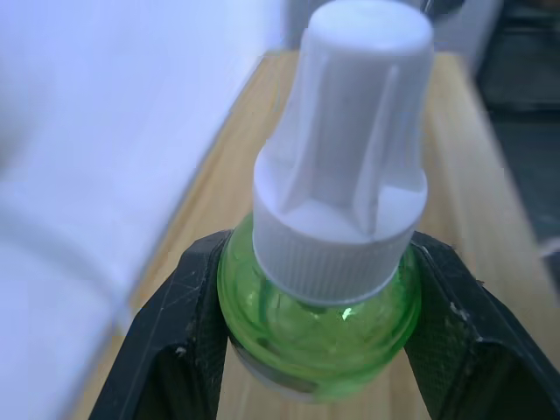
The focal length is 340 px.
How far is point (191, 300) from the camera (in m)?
0.06
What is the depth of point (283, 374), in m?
0.07
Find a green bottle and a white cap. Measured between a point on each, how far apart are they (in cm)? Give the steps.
Green bottle: pixel (319, 288), depth: about 5.8 cm
White cap: pixel (341, 188), depth: about 5.4 cm
Offset in the image plane: about 1.7 cm
Depth offset = 5.8 - 5.4 = 0.4 cm
Total distance = sqrt(offset in the image plane^2 + depth offset^2) = sqrt(1.7^2 + 0.4^2) = 1.7 cm
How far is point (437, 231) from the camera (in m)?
0.29
